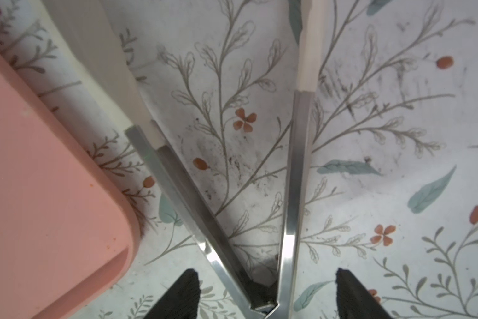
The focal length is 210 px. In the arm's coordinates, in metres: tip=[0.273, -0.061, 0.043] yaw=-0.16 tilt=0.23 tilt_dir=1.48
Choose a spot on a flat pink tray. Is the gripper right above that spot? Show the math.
Flat pink tray: pixel (32, 174)
Spot straight below the gripper: (267, 236)
Error right in the picture ~ -0.127 m
Error up in the picture ~ 0.038 m
Picture right, in the arm's axes = (cos(yaw), sin(yaw)) = (cos(-0.16), sin(-0.16)) = (0.987, -0.159)
Picture up, in the arm's axes = (-sin(yaw), cos(yaw)) = (0.159, 0.987)
Move = error right * picture right + error up * picture up = -0.127 * (0.987, -0.159) + 0.038 * (0.159, 0.987) = (-0.119, 0.058) m
Target = tip + move = (0.273, -0.061) + (-0.119, 0.058) = (0.154, -0.003) m
Distance to move = sqrt((-0.119)**2 + 0.058**2) = 0.132 m
Lined up (within 0.02 m)? 0.132 >= 0.02, so no
